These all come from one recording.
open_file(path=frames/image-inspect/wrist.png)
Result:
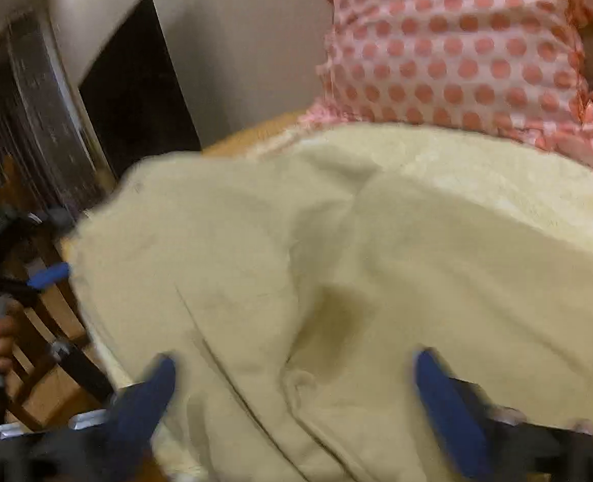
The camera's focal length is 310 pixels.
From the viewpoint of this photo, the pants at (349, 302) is 12.9 cm away.
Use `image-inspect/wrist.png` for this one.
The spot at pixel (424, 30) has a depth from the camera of 30.7 cm.
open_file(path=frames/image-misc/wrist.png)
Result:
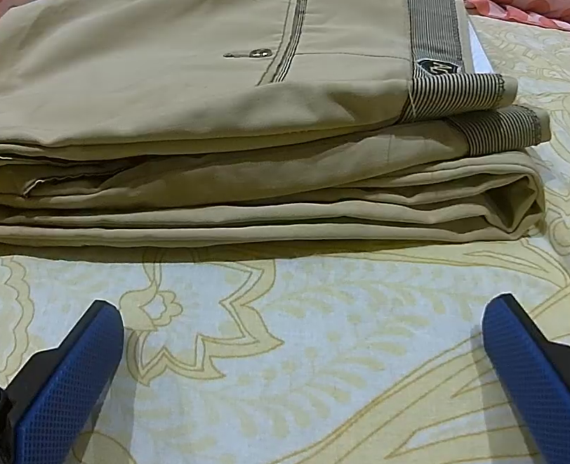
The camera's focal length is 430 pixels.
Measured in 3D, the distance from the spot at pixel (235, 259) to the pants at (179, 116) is 4.7 cm.
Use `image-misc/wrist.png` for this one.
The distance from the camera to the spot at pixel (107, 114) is 12.6 cm.
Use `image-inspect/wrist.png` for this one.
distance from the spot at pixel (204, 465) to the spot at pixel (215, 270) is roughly 10.6 cm
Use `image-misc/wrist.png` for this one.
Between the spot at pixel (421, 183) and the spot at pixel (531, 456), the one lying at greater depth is the spot at pixel (421, 183).
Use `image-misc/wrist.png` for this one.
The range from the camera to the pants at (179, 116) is 11.8 cm.
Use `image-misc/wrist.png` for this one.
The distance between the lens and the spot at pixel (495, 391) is 9.8 cm.
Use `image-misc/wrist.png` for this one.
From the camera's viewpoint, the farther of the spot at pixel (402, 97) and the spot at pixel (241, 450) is the spot at pixel (402, 97).
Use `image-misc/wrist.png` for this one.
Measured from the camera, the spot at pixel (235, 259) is 13.4 cm away.
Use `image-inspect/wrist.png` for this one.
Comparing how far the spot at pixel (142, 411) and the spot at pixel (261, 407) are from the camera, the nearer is the spot at pixel (142, 411).
